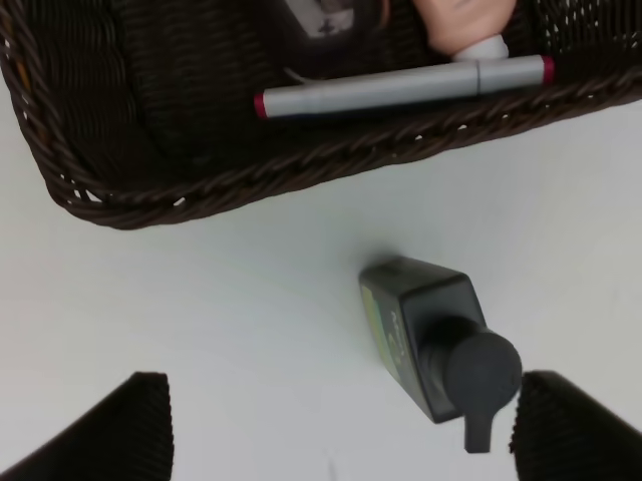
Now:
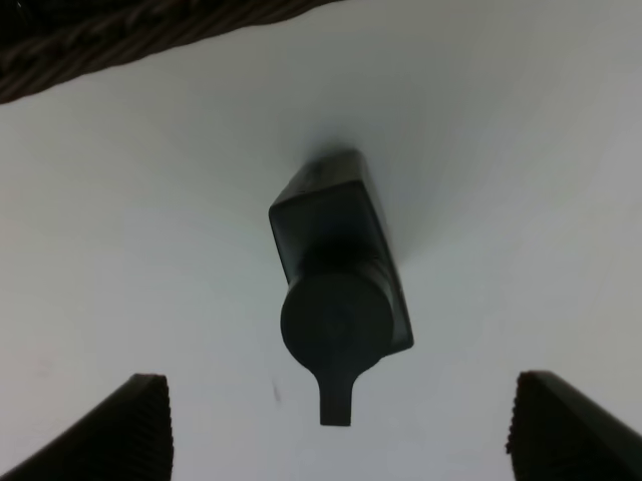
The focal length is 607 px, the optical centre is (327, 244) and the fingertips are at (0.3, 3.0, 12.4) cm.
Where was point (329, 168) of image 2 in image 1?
[406, 268]
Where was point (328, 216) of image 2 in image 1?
[444, 301]
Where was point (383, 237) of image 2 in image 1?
[483, 316]
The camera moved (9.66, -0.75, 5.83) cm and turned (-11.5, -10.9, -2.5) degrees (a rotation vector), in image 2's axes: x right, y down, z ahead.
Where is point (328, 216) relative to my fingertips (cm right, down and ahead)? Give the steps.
In image 1: (444, 301)
Lens distortion: small
Without the rotation = (444, 301) rotated by (11.5, 10.9, 2.5) degrees = (570, 186)
Shift in x = 570 - 328 = 242 px
Pixels from centre = 570 - 327 = 243 px
Depth = (focal length · move right - pixels from centre · move ahead) / shift = (607 · 9.66 - 243 · 5.83) / 242 = (5863.62 - 1416.69) / 242 = 4446.93 / 242 = 18.4 cm
Right of the camera = (x - centre x) · depth / focal length = (328 - 327) · 18.4 / 607 = 0.0 cm
Down from the camera = (y - centre y) · depth / focal length = (216 - 244) · 18.4 / 607 = -0.8 cm
From the fingertips = (right, down, depth) - fingertips = (0.0, -0.8, 18.4) - (0.3, 3.0, 12.4) = (-0.3, -3.8, 6.0) cm
Between the fingers? no
